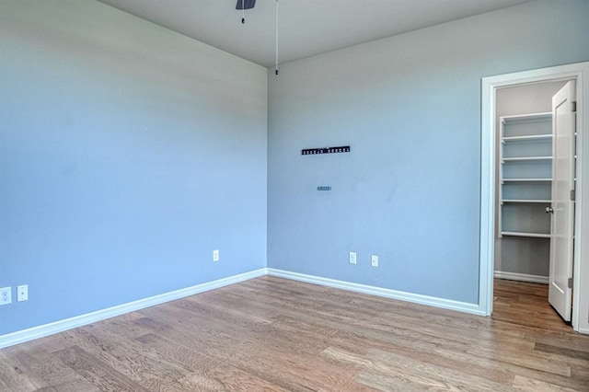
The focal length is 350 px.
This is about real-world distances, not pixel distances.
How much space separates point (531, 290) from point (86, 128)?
486 centimetres

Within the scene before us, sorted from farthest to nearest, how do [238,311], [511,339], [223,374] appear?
[238,311] > [511,339] > [223,374]

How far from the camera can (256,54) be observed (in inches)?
164

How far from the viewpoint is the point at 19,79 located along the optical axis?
8.34 ft

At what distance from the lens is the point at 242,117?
14.2 ft

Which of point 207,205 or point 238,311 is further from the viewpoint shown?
point 207,205

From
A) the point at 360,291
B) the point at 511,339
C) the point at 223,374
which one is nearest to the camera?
the point at 223,374

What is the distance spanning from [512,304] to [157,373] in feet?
10.8

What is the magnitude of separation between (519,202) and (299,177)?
2.88 metres

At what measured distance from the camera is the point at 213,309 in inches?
129

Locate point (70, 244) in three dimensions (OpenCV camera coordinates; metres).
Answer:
(-1.81, 0.39, 2.82)

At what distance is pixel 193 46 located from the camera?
374 cm

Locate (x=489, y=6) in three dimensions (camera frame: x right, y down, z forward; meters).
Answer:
(1.67, -1.63, 2.99)

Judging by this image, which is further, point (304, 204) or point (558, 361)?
point (304, 204)

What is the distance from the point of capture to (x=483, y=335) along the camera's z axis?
269 centimetres

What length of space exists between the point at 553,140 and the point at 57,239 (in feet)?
14.9

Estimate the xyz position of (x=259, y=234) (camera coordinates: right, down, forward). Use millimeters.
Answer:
(-465, 501, 4574)

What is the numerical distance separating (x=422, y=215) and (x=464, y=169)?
0.58 metres

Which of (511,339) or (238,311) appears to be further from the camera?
(238,311)

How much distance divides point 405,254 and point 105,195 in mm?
2893

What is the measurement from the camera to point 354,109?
3.90 m

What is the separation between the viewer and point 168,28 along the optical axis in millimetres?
3482

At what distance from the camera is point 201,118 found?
3.83m
